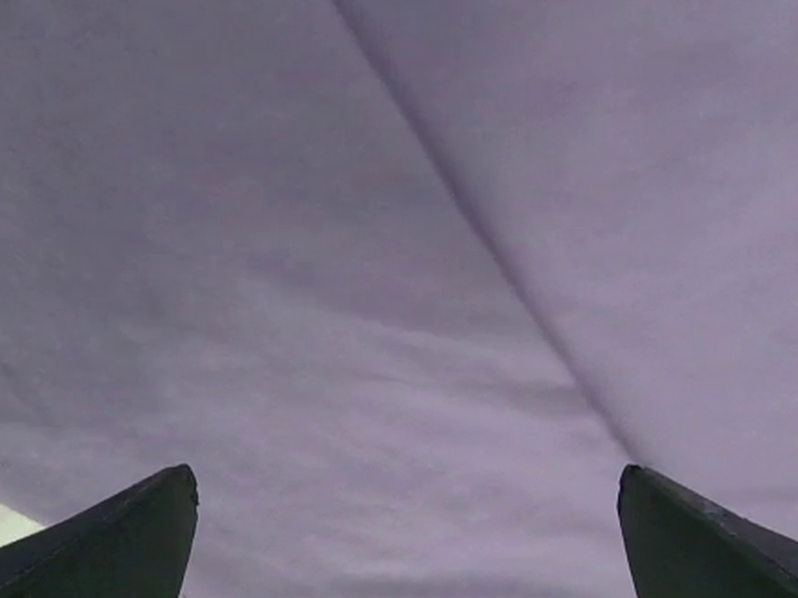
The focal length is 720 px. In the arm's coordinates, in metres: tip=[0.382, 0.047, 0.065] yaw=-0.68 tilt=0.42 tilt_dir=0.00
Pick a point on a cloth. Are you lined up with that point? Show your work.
Cloth: pixel (428, 226)
Going straight down, the gripper lands at: (339, 375)
Gap right in the image ≈ 0.023 m
Gap up in the image ≈ 0.037 m
Image right, in the arm's axes = (cos(yaw), sin(yaw)) = (cos(-0.68), sin(-0.68)) = (0.778, -0.629)
Image up, in the arm's axes = (-sin(yaw), cos(yaw)) = (0.629, 0.778)
Move = gap right × image right + gap up × image up = 0.023 × (0.778, -0.629) + 0.037 × (0.629, 0.778) = (0.041, 0.014) m
Goal = tip + move = (0.382, 0.047) + (0.041, 0.014) = (0.423, 0.061) m
Length of the move = √(0.041² + 0.014²) = 0.043 m
Lined up (within 0.02 m)? 0.043 ≥ 0.02, so no
